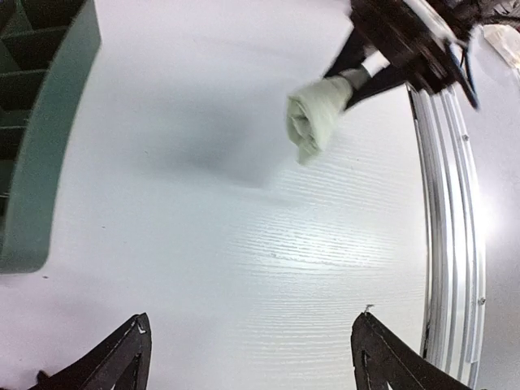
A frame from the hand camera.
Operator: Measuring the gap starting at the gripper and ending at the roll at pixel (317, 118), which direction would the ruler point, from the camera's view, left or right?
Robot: Right.
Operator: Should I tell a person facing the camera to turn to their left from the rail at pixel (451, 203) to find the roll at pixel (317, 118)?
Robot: No.
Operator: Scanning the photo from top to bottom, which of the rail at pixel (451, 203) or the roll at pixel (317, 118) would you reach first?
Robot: The roll.
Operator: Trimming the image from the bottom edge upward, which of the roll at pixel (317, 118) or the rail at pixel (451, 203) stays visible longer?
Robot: The roll.
